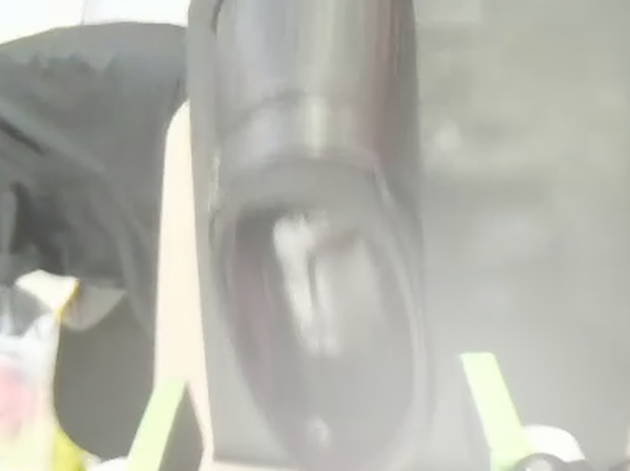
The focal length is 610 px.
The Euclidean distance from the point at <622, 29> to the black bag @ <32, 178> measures 70 cm.
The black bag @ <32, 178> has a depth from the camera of 72 cm.
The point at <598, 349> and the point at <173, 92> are 48 cm apart.
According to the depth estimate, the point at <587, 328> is 25 cm from the camera.
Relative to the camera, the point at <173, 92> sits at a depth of 59 cm.
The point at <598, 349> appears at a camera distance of 25 cm.
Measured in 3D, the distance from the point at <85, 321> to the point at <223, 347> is 76 cm.
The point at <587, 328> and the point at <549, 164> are 7 cm apart.
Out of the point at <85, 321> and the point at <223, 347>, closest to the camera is the point at <223, 347>.
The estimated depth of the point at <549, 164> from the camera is 24 cm.
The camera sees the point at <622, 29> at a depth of 22 cm.
